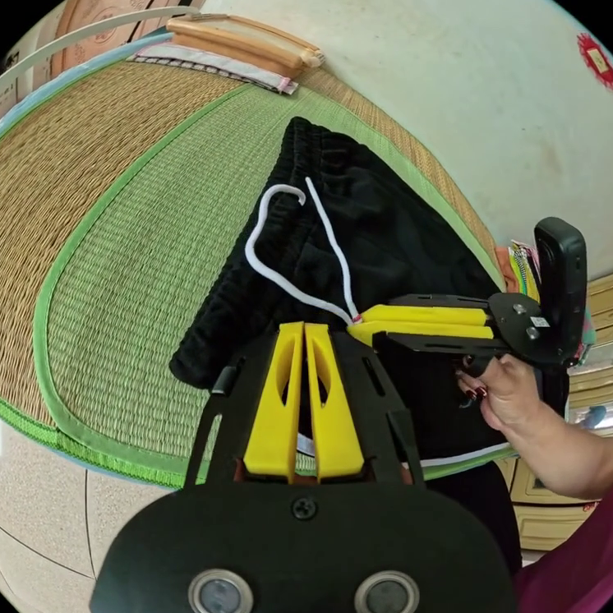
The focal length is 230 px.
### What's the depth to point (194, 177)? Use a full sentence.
The z-distance from the camera to point (194, 177) is 24.3 centimetres.

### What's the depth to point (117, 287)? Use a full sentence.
The z-distance from the camera to point (117, 287) is 16.6 centimetres.

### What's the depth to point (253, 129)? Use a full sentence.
The z-distance from the camera to point (253, 129) is 32.9 centimetres.

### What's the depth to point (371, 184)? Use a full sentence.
The z-distance from the camera to point (371, 184) is 37.6 centimetres.

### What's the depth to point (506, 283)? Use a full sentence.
The z-distance from the camera to point (506, 283) is 103.1 centimetres.

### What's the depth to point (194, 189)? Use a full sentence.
The z-distance from the camera to point (194, 189) is 23.9 centimetres.

